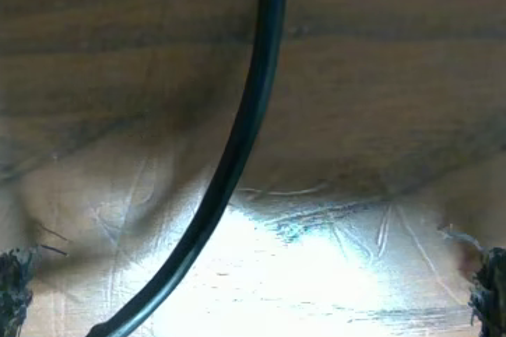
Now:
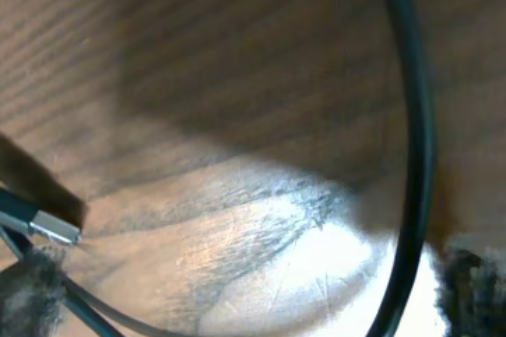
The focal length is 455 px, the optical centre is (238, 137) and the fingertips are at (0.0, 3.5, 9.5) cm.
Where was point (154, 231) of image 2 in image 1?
out of view
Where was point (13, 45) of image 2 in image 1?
out of view
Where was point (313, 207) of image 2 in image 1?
[64, 137]
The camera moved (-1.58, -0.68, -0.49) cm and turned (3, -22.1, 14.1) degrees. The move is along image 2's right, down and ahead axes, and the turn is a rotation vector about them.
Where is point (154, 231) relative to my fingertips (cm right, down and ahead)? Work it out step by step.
In image 1: out of view, so can't triangulate
Depth by eye ≈ 12.6 cm
Right of the camera = (x − centre x) × depth / focal length = (154 − 238) × 12.6 / 455 = -2.3 cm
Down from the camera = (y − centre y) × depth / focal length = (231 − 137) × 12.6 / 455 = 2.6 cm
Offset = (right, down, depth) − fingertips = (-2.3, 2.6, 12.6) − (0.0, 3.5, 9.5) = (-2.3, -0.9, 3.1) cm
Would the fingertips close on that exact spot? no
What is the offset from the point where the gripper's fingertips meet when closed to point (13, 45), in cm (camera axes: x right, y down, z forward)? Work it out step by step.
In image 1: out of view, so can't triangulate
Depth by eye ≈ 12.0 cm
Right of the camera = (x − centre x) × depth / focal length = (13 − 238) × 12.0 / 455 = -5.9 cm
Down from the camera = (y − centre y) × depth / focal length = (45 − 137) × 12.0 / 455 = -2.4 cm
Offset = (right, down, depth) − fingertips = (-5.9, -2.4, 12.0) − (0.0, 3.5, 9.5) = (-5.9, -5.9, 2.5) cm
Would the fingertips close on that exact spot? no
